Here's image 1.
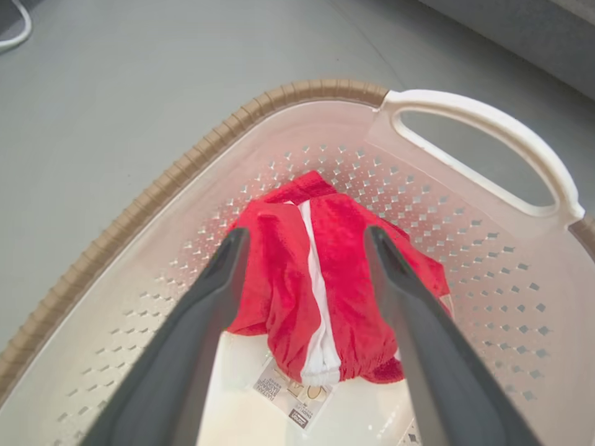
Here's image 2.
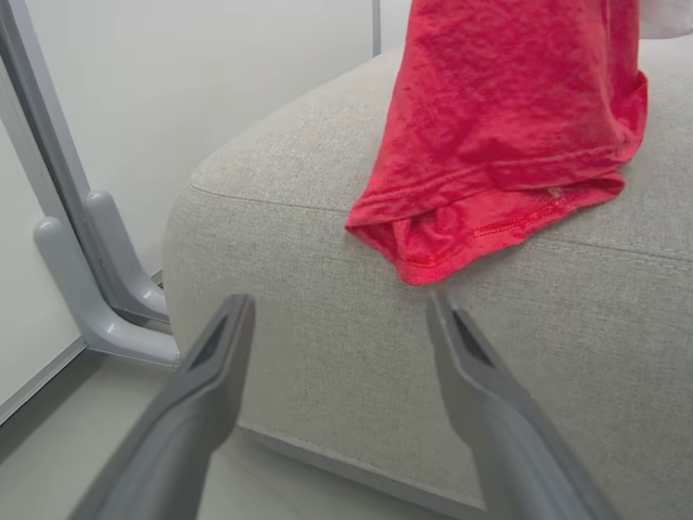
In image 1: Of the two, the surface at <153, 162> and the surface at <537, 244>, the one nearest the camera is the surface at <537, 244>.
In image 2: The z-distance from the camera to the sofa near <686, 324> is 0.22 m.
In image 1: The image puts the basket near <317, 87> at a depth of 0.16 m.
